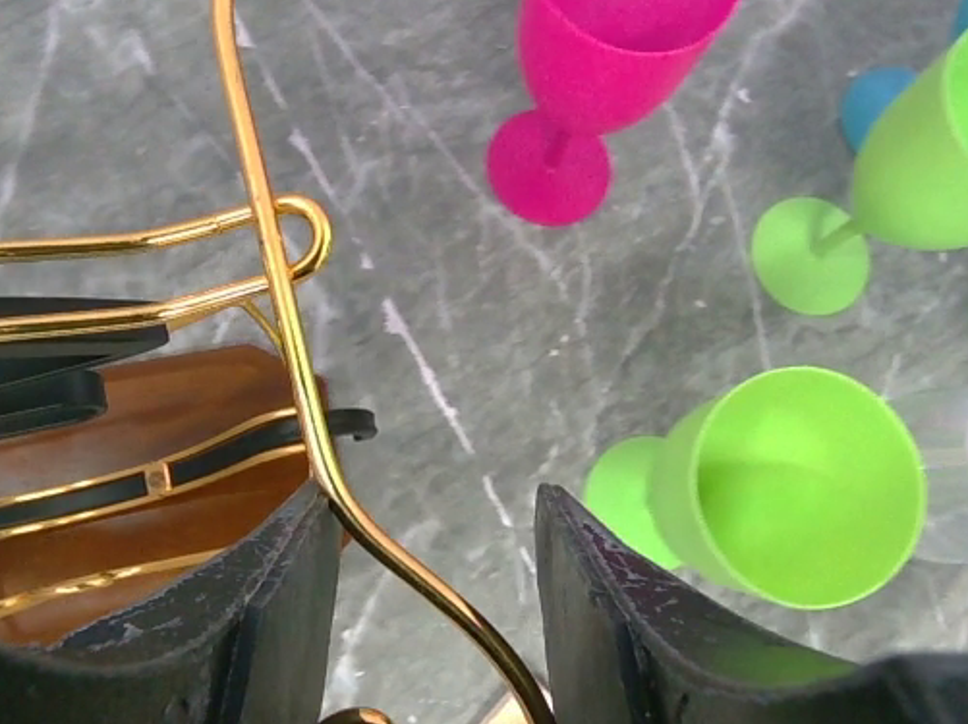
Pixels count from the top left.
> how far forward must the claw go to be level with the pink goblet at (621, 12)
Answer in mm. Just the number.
281
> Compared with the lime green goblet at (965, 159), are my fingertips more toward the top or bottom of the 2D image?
bottom
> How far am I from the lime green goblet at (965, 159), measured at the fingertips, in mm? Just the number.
265
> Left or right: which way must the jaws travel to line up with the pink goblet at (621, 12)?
right
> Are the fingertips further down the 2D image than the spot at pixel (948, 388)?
yes
